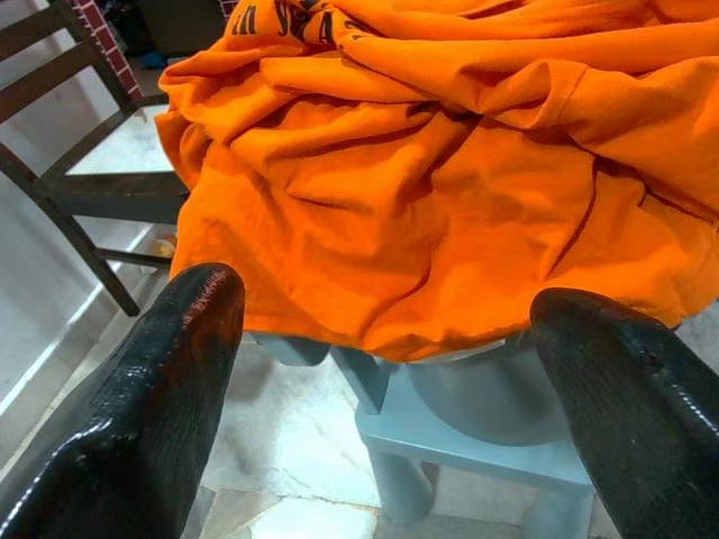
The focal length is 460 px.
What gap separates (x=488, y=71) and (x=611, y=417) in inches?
6.96

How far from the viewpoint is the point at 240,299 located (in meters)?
0.099

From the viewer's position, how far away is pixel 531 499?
0.749 metres

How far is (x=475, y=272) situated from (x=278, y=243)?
11.7cm

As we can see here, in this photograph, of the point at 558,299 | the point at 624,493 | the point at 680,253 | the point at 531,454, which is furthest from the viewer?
the point at 531,454

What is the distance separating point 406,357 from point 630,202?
13.7cm

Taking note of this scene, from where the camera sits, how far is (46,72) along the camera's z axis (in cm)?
93.2

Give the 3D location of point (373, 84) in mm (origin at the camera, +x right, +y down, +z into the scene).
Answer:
(6, -102, 251)

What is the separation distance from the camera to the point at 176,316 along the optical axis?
73 mm

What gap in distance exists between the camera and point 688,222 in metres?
0.196

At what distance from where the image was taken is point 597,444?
0.079m

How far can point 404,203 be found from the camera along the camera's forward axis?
0.811ft

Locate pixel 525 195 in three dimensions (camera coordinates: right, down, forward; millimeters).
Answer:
(77, -35, 215)

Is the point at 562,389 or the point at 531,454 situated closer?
the point at 562,389

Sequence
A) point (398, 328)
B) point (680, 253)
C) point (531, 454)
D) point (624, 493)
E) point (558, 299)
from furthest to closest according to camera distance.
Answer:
1. point (531, 454)
2. point (398, 328)
3. point (680, 253)
4. point (558, 299)
5. point (624, 493)

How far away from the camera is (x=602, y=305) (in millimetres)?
82

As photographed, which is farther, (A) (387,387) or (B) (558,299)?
(A) (387,387)

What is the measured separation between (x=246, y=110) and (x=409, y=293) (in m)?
0.155

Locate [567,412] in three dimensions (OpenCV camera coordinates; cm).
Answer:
(4.1, 2.8, 9.0)

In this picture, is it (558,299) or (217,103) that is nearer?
(558,299)

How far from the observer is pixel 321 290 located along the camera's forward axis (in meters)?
0.269

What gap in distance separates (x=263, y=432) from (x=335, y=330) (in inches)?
28.49
